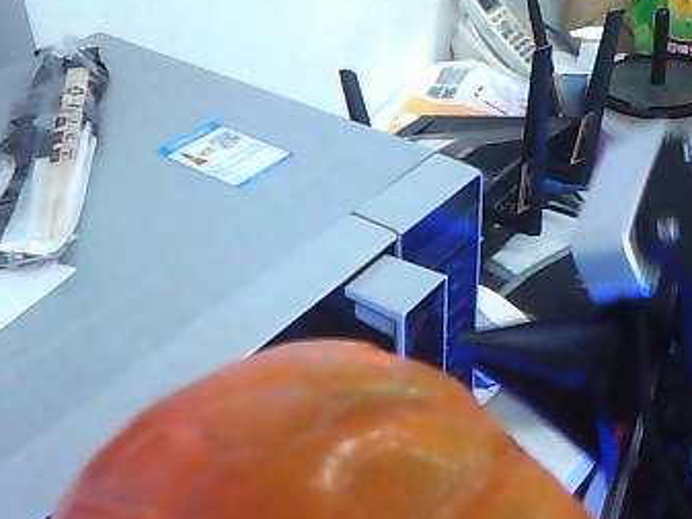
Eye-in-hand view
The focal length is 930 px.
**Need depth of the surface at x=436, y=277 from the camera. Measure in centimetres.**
around 43.9 cm

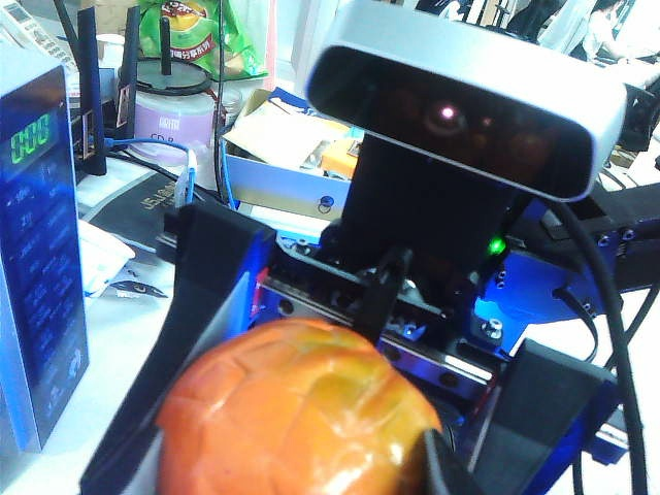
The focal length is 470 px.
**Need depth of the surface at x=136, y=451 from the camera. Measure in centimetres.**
around 8.5 cm

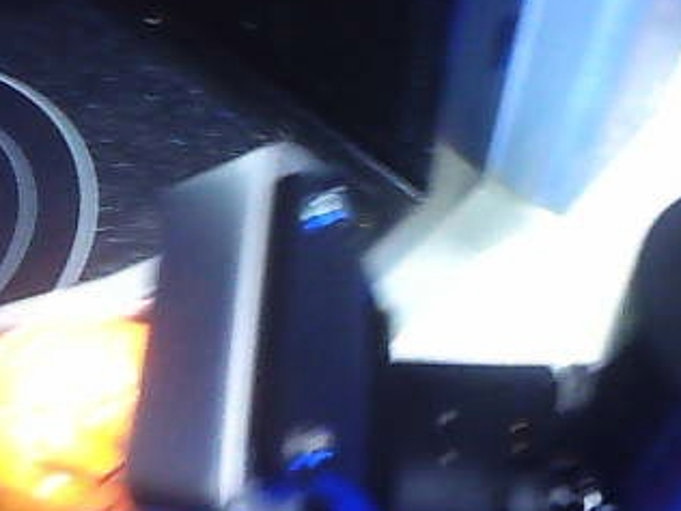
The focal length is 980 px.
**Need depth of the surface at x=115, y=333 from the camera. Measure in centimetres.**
around 24.5 cm

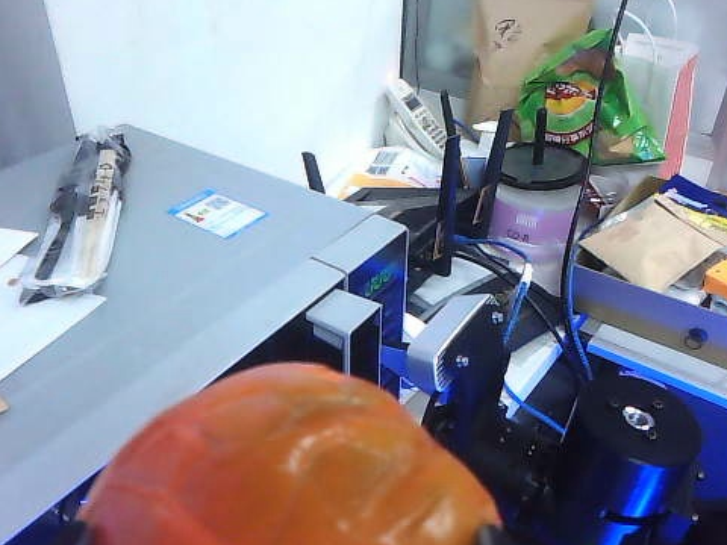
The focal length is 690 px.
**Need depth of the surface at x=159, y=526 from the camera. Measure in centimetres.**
around 9.1 cm

